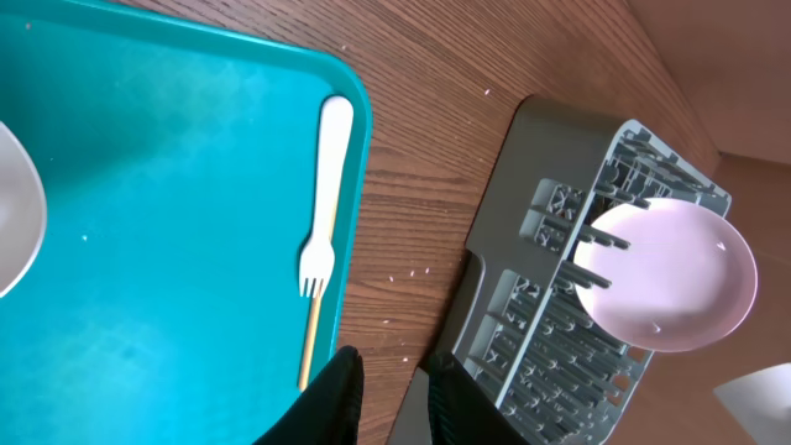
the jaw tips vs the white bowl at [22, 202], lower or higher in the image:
lower
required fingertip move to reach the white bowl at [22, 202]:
left 16.4 cm; up 0.4 cm; forward 9.0 cm
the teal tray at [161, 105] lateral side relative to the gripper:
left
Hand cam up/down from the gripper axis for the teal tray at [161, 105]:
up
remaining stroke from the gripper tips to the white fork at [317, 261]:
19.2 cm
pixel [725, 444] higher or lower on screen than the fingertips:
lower
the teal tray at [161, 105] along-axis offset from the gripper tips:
15.6 cm
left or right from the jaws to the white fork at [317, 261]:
left
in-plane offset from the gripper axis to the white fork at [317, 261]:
left 6.1 cm; down 8.9 cm
